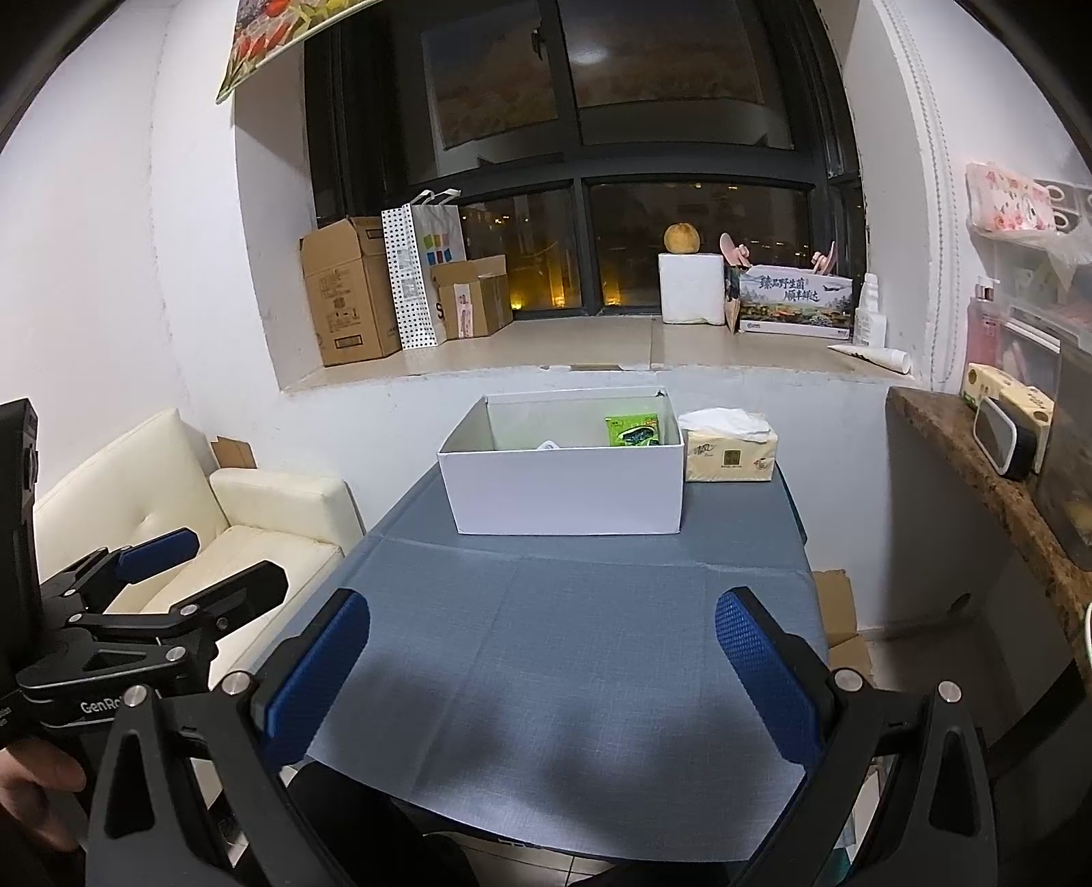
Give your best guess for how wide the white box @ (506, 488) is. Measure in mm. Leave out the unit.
281
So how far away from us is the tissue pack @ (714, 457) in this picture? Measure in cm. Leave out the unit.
55.4
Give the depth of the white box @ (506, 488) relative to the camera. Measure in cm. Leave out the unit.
49.5
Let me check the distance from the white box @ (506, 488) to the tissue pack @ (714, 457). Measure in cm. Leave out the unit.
29.4
